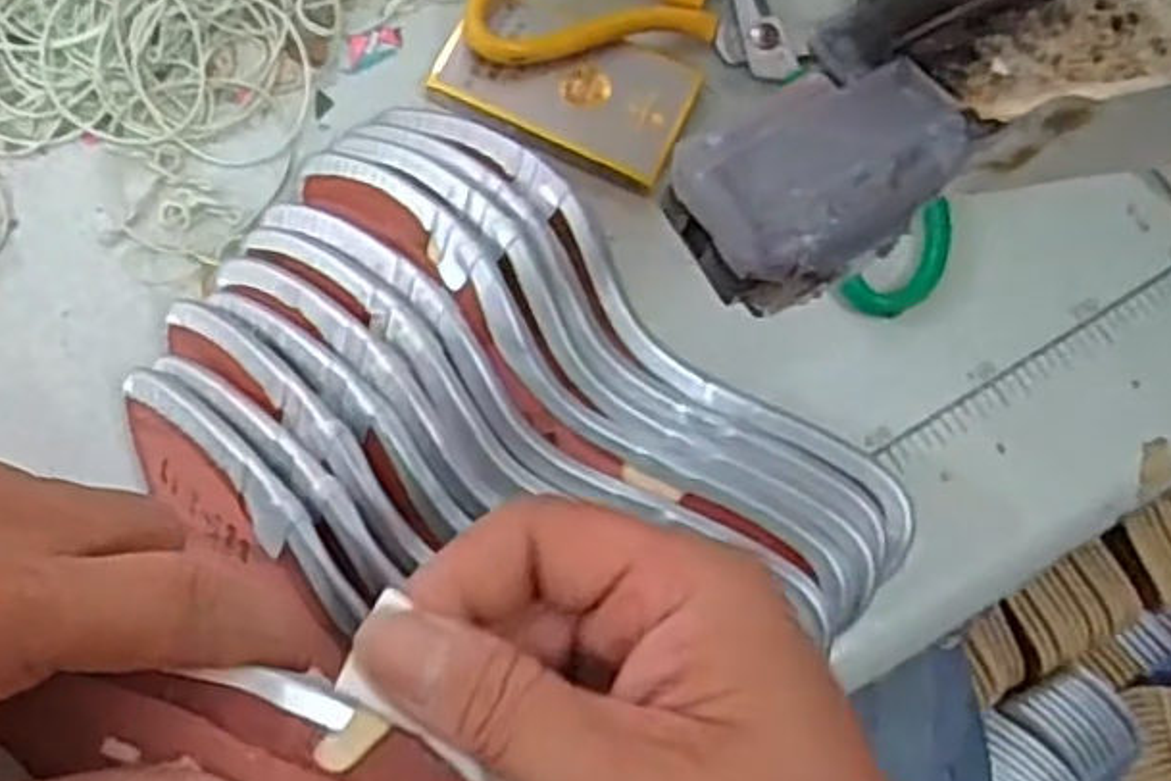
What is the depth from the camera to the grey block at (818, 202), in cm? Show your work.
Opposite edges: (692, 254), (952, 97)
Physical size parallel to the image plane ≈ 7.2 cm
Apparent size = √((952 - 692)² + (254 - 97)²) = 304 px
Focal length ≈ 1130 px
Depth = focal length × physical size / apparent size = 1130 × 7.2 / 304 = 26.8 cm
